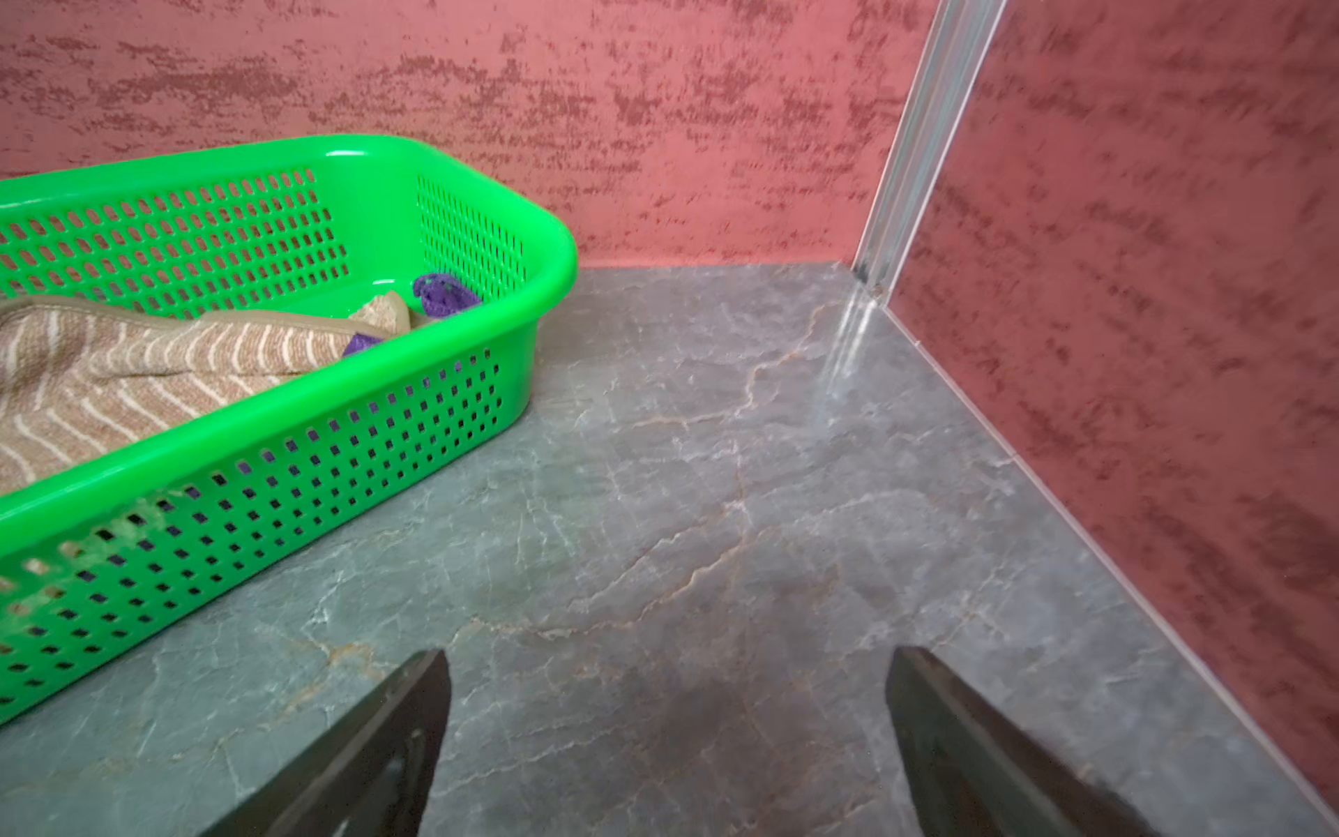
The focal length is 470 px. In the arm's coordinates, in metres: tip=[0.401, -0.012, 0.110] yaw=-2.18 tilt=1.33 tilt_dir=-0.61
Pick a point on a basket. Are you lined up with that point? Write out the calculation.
Basket: at (295, 224)
Where the gripper would land if lowered vertically: (659, 810)
Error right in the picture ~ -0.261 m
Error up in the picture ~ 0.291 m
Picture right, in the arm's axes = (cos(yaw), sin(yaw)) = (cos(-2.18), sin(-2.18)) = (-0.572, -0.820)
Picture up, in the arm's axes = (-sin(yaw), cos(yaw)) = (0.820, -0.572)
Move = error right * picture right + error up * picture up = -0.261 * (-0.572, -0.820) + 0.291 * (0.820, -0.572) = (0.388, 0.048) m
Target = tip + move = (0.401, -0.012) + (0.388, 0.048) = (0.789, 0.036) m
Distance to move = sqrt(0.388**2 + 0.048**2) = 0.391 m
Lined up (within 0.02 m)? 0.391 >= 0.02, so no
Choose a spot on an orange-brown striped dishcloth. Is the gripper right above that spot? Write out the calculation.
Orange-brown striped dishcloth: at (109, 376)
Where the gripper would land if lowered vertically: (659, 810)
Error right in the picture ~ -0.313 m
Error up in the picture ~ 0.171 m
Picture right, in the arm's axes = (cos(yaw), sin(yaw)) = (cos(-2.18), sin(-2.18)) = (-0.572, -0.820)
Picture up, in the arm's axes = (-sin(yaw), cos(yaw)) = (0.820, -0.572)
Move = error right * picture right + error up * picture up = -0.313 * (-0.572, -0.820) + 0.171 * (0.820, -0.572) = (0.319, 0.159) m
Target = tip + move = (0.401, -0.012) + (0.319, 0.159) = (0.720, 0.147) m
Distance to move = sqrt(0.319**2 + 0.159**2) = 0.356 m
Lined up (within 0.02 m)? 0.356 >= 0.02, so no
